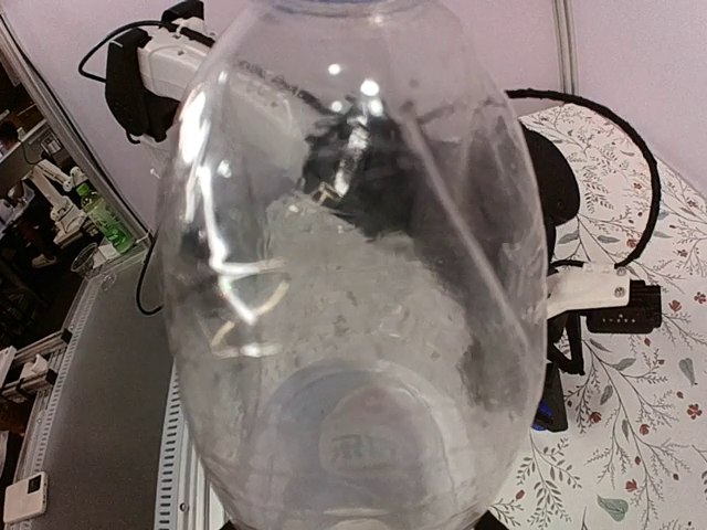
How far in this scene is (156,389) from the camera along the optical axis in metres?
0.492

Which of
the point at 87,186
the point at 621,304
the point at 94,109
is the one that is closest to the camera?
the point at 621,304

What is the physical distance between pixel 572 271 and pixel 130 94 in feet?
1.271

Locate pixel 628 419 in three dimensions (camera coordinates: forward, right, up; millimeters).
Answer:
(270, 257, -147)

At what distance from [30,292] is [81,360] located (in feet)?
9.550

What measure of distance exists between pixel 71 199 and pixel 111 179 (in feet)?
2.033

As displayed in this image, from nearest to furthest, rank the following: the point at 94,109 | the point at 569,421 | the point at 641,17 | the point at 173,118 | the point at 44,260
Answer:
the point at 569,421 < the point at 173,118 < the point at 641,17 < the point at 94,109 < the point at 44,260

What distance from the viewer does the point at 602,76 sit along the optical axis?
1.830 ft

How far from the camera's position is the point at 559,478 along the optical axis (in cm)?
26.3

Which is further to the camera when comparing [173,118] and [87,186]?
[87,186]

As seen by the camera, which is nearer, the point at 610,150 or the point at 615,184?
the point at 615,184

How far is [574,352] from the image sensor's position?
0.951 ft

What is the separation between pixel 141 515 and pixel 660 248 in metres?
0.740

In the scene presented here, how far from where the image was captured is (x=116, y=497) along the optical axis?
14.83 inches

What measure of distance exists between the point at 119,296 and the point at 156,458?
0.439 meters

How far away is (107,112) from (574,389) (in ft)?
2.865

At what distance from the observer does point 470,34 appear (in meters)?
0.603

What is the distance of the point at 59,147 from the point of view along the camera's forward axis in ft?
2.447

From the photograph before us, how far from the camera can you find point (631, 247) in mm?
390

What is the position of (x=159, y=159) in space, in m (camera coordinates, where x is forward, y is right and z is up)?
(0.382, -0.224, 0.119)

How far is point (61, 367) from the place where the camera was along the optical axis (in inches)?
24.45

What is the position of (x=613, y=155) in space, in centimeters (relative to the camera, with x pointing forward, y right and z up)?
(51.2, 43.3, 18.1)

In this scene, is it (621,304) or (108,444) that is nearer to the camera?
(621,304)
